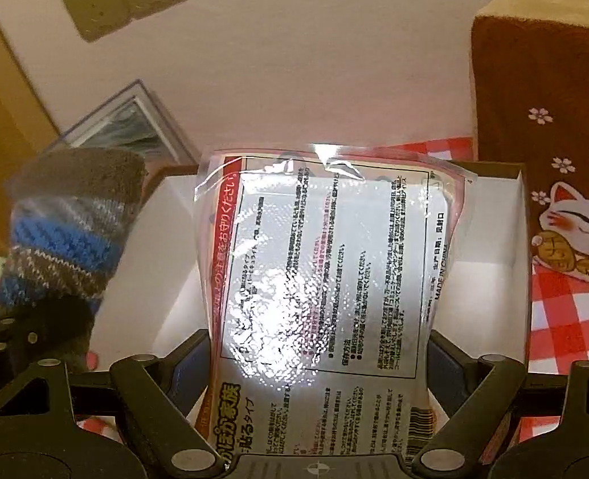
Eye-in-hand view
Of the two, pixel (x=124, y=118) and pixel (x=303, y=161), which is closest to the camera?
Pixel (x=303, y=161).
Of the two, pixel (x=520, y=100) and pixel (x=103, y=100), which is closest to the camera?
Pixel (x=520, y=100).
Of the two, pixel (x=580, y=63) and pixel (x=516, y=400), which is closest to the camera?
Pixel (x=516, y=400).
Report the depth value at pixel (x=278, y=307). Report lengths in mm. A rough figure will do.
141mm.
